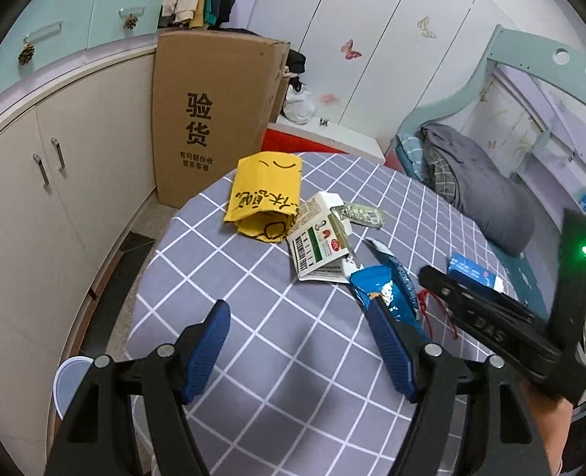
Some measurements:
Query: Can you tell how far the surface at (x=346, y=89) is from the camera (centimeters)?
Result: 120.9 centimeters.
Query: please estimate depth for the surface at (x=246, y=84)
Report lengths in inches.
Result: 25.8 inches.
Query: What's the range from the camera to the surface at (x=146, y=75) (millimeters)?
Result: 587 millimeters.
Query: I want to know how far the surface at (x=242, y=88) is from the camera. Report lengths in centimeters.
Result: 66.7 centimeters.
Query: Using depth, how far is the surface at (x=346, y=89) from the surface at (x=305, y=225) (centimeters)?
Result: 136.9 centimeters.
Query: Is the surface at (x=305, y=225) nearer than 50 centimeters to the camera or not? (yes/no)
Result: Yes.
